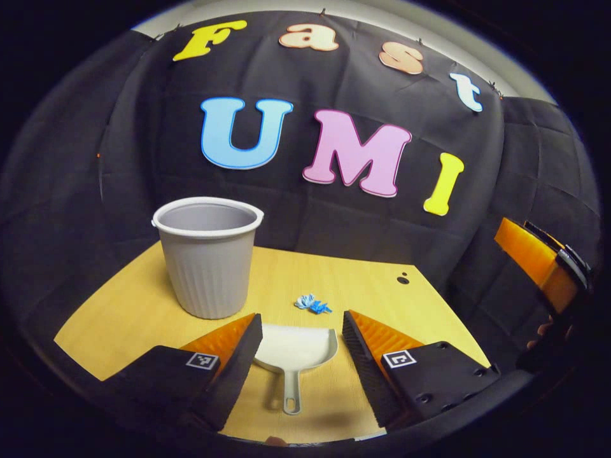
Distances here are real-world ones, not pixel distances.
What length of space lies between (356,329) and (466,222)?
84.0 cm

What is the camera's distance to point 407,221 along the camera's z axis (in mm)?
670

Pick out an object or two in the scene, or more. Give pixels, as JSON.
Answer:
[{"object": "white dustpan", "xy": [294, 350]}, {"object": "grey garbage bin", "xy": [207, 257]}, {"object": "wooden desktop", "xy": [126, 305]}]

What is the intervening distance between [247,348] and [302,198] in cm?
56.2

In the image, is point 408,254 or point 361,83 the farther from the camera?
point 408,254

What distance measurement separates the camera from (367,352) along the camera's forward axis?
84 mm

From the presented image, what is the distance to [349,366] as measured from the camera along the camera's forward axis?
293 mm

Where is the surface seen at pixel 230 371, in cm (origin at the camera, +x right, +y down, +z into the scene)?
(-3.5, 7.6, 6.8)

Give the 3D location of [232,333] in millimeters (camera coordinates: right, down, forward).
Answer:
(-46, 75, 107)

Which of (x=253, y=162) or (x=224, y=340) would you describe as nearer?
(x=224, y=340)

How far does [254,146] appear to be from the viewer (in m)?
0.537

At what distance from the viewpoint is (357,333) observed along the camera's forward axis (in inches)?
4.21

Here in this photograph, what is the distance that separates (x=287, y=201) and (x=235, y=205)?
0.805 feet

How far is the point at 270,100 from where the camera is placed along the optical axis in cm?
46.9

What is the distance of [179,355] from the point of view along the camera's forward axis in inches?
2.52

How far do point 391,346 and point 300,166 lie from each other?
1.878ft

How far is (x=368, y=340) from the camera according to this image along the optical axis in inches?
3.81

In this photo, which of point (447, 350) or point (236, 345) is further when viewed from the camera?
point (236, 345)
